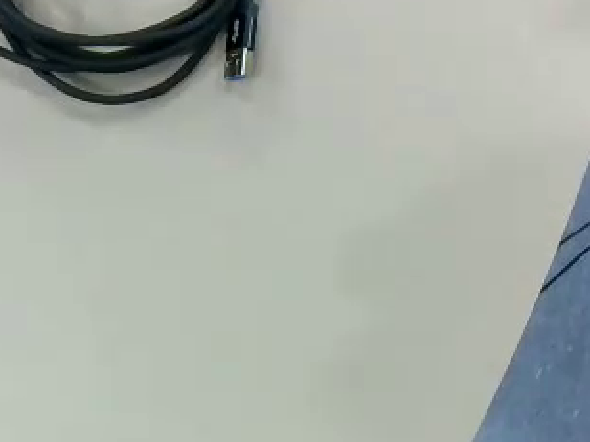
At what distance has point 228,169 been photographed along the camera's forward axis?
0.966 feet

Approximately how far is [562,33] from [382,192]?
0.381ft

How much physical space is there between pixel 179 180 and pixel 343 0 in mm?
108

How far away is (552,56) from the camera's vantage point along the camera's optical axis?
300mm

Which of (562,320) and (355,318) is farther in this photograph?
(562,320)

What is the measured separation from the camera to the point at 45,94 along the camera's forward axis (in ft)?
0.96

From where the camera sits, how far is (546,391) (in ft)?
3.95

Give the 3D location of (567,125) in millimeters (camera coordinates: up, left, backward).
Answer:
(46, -124, -299)

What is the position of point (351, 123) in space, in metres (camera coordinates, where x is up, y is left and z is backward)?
(0.042, -0.024, -0.296)

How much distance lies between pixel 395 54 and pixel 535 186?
3.33 inches

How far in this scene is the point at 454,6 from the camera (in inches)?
11.78

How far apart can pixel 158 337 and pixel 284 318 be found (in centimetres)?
5.5

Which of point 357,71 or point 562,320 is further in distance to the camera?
point 562,320

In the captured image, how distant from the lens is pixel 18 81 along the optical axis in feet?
0.96

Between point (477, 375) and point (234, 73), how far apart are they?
0.17m

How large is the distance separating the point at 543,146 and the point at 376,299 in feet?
0.34

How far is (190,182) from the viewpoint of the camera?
294 mm

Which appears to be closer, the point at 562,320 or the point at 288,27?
the point at 288,27

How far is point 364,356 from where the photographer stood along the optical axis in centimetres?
29.4

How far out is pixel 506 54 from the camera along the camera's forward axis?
299mm

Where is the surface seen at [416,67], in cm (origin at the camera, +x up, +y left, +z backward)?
(6.8, -5.4, -29.8)
